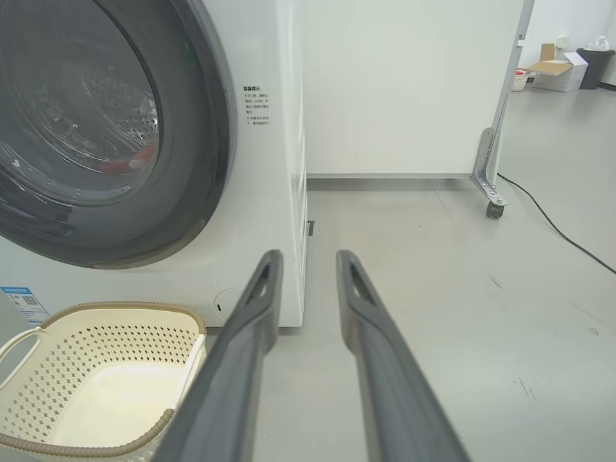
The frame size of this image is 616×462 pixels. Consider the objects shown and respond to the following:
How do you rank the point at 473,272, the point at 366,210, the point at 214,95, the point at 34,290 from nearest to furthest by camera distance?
1. the point at 214,95
2. the point at 34,290
3. the point at 473,272
4. the point at 366,210

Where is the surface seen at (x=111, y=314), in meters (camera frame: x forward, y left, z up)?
(0.519, 0.339, -0.143)

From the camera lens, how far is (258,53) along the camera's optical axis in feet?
1.157

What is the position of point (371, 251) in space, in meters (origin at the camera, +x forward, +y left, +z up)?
(0.862, -0.172, -0.056)

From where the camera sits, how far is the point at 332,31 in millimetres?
843

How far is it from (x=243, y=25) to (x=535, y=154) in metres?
1.516

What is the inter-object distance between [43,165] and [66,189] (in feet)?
0.177

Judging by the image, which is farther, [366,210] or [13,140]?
[366,210]

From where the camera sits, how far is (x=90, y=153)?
0.489 meters

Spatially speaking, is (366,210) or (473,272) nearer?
(473,272)

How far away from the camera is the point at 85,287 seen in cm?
54.1

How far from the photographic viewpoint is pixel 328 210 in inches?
41.11

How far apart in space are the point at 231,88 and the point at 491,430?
611mm

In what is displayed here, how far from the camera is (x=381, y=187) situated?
3.851 feet

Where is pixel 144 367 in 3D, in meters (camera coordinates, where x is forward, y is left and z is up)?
(0.556, 0.304, -0.254)

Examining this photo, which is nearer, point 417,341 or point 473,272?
point 417,341

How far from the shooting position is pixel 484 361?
576 millimetres

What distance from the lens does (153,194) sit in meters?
0.413

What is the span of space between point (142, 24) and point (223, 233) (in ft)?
0.874

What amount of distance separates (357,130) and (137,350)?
2.712 feet

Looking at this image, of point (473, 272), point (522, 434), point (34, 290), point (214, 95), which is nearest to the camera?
point (214, 95)

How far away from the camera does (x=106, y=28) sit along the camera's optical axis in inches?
14.78

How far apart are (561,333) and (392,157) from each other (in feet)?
2.139
